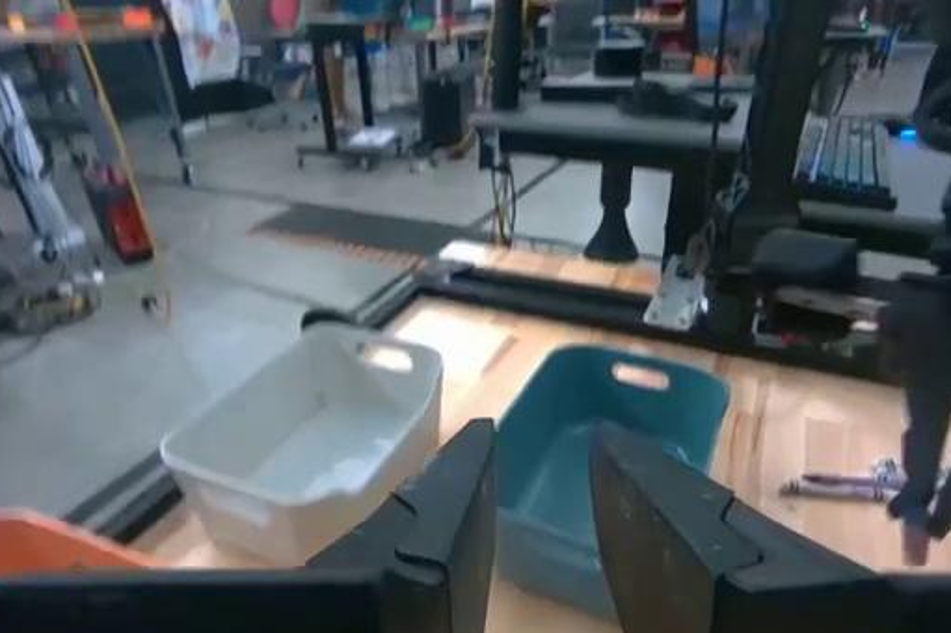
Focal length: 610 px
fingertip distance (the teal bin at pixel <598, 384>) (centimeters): 41.7
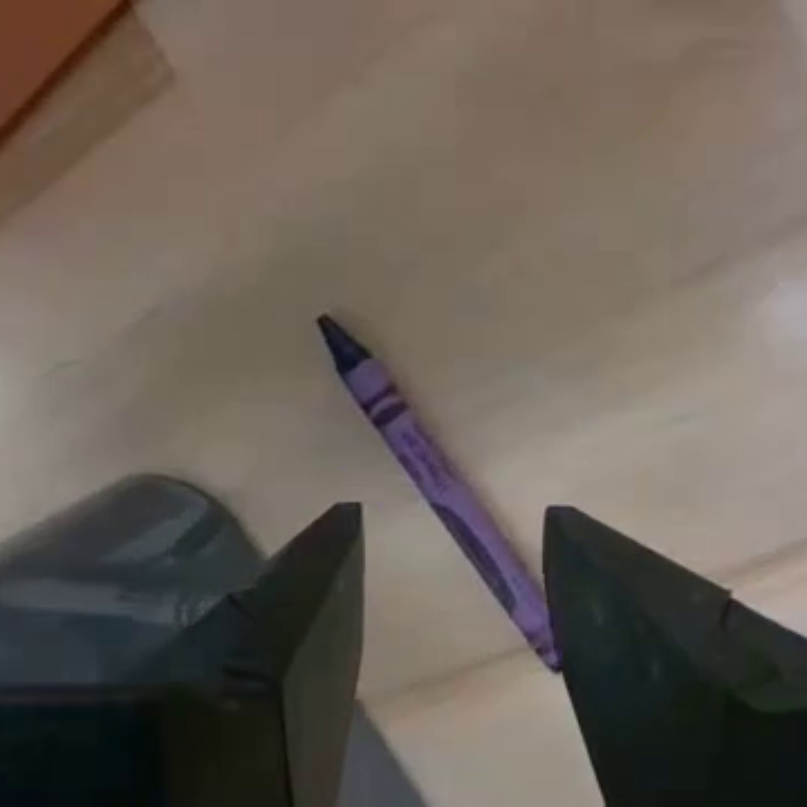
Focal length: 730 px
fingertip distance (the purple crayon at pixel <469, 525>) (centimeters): 4.8
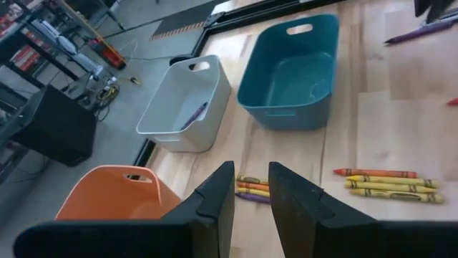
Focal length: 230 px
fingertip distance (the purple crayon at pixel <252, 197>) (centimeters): 25.1
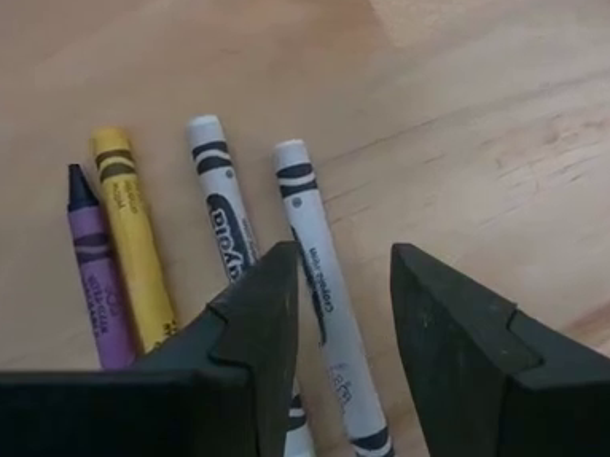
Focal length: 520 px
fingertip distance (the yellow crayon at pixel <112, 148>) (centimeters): 6.4
